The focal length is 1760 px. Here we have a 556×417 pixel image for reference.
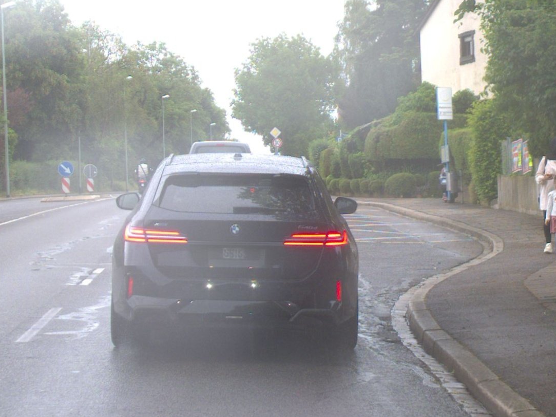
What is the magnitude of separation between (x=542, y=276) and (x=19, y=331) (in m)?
7.24

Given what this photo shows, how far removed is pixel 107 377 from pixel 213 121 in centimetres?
191

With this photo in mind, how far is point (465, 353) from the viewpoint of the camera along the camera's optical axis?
40.9ft

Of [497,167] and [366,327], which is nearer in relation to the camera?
[366,327]

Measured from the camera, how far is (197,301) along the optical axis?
1229cm

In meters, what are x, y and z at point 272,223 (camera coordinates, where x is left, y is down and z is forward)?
(0.04, 0.10, 12.40)

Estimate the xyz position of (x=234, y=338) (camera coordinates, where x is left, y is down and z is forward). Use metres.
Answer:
(0.30, 0.89, 12.27)

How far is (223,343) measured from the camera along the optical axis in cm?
1231

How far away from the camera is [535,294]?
17.6 metres

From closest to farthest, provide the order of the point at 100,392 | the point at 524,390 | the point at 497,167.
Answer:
the point at 524,390
the point at 100,392
the point at 497,167

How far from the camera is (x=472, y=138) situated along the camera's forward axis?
4880cm

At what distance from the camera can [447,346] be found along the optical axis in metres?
13.6

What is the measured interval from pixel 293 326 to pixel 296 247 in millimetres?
545

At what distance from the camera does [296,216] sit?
12368 mm

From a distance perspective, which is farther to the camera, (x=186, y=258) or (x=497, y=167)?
(x=497, y=167)

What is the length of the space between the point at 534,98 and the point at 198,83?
2670 cm

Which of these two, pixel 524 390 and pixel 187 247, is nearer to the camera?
pixel 524 390

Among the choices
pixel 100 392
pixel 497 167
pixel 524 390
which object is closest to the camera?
pixel 524 390

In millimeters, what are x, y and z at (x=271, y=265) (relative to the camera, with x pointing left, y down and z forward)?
(45, 395, 12325)

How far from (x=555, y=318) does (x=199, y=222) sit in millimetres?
4082

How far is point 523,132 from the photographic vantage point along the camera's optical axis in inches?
1758

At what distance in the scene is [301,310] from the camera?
12267 mm

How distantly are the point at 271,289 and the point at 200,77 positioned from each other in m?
1.56
